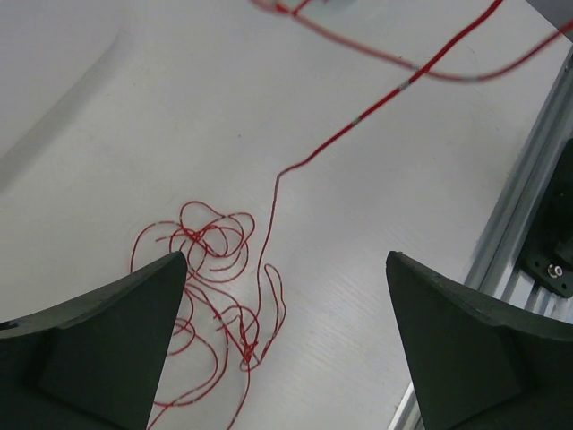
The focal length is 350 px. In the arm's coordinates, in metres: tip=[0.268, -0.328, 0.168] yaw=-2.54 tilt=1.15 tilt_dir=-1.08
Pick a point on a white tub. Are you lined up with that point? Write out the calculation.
White tub: at (52, 39)
Going straight down, the gripper lands at: (243, 285)
Offset right in the image ≈ -0.170 m
Offset up in the image ≈ 0.201 m
Image right, in the arm's axes = (cos(yaw), sin(yaw)) = (cos(-2.54), sin(-2.54)) = (-0.824, -0.566)
Image up, in the arm's axes = (-sin(yaw), cos(yaw)) = (0.566, -0.824)
Move = offset right × image right + offset up × image up = -0.170 × (-0.824, -0.566) + 0.201 × (0.566, -0.824) = (0.254, -0.069) m
Target = tip + move = (0.268, -0.328) + (0.254, -0.069) = (0.522, -0.397) m
Length of the move = √(0.254² + (-0.069)²) = 0.263 m
Lined up (within 0.02 m)? 0.263 ≥ 0.02, so no
